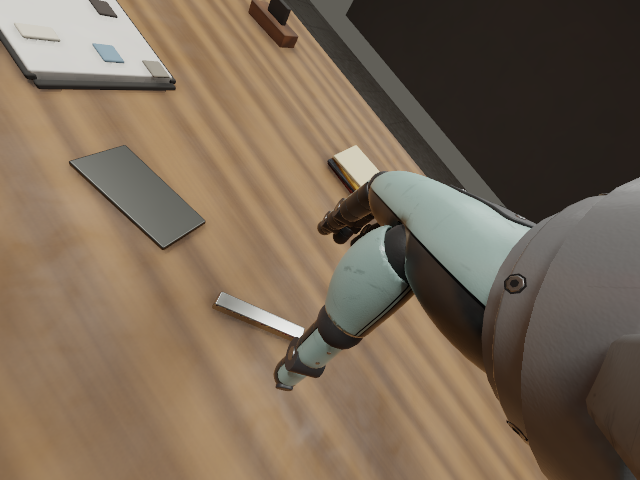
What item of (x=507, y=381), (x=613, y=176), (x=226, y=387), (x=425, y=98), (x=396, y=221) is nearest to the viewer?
(x=507, y=381)

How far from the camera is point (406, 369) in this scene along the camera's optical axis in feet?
1.021

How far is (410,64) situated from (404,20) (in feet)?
1.787

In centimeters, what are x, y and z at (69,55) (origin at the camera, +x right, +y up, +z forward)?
(-25.7, 18.9, 25.8)

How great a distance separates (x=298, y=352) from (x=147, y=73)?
1.197 feet

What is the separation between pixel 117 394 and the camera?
17.2cm

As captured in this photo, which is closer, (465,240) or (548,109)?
(465,240)

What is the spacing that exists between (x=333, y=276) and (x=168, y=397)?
0.174 metres

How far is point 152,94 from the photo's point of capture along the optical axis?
304mm

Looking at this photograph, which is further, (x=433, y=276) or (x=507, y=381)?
(x=433, y=276)

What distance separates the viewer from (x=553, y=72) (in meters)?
2.851

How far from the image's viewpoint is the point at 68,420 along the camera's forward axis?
0.156m

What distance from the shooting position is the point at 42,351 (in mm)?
163

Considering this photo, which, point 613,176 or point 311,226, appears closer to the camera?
point 311,226

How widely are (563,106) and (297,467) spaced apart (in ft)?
14.018

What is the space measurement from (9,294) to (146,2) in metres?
0.448

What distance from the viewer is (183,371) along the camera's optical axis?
0.196m

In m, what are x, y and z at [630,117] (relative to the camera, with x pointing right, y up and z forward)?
(3.259, 1.286, 2.644)

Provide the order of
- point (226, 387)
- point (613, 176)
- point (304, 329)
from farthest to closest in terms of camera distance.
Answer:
point (613, 176), point (304, 329), point (226, 387)

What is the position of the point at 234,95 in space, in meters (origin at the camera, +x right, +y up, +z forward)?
(-0.130, 0.220, 0.383)

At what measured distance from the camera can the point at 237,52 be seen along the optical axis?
1.450 ft

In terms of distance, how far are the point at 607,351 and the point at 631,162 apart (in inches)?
174.15

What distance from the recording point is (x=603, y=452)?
0.104 feet
